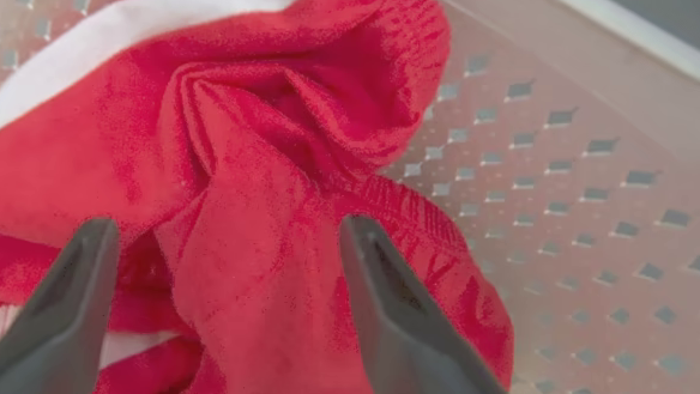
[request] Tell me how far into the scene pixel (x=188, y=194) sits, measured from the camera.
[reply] About 5.1 in.
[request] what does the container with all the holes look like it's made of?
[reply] it looks like it's made of plastic.
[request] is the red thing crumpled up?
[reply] yes, it's all bunched up
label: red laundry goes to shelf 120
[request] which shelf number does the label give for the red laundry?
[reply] the label says shelf 120.
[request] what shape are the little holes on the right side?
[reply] diamond
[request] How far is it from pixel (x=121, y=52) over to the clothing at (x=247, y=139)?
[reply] About 1.6 in, straight-line.
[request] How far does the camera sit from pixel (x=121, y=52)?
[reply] Looks like 5.5 in.
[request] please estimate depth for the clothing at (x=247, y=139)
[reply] 5.2 in, roughly.
